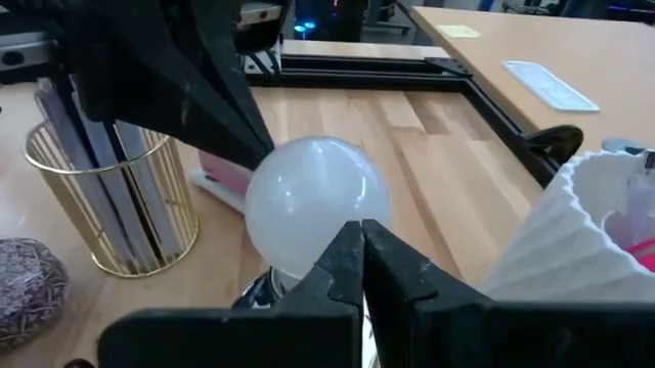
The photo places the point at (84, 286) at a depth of 0.23 meters.
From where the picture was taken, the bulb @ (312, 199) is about 0.11 meters away.
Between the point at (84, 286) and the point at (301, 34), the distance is 2.31 meters.
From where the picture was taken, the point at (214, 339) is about 0.03 meters away.
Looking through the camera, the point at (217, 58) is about 0.14 meters away.
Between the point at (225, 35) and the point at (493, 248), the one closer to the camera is the point at (225, 35).
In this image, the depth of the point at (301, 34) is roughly 2.27 meters.
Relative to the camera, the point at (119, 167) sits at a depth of 0.18 meters.
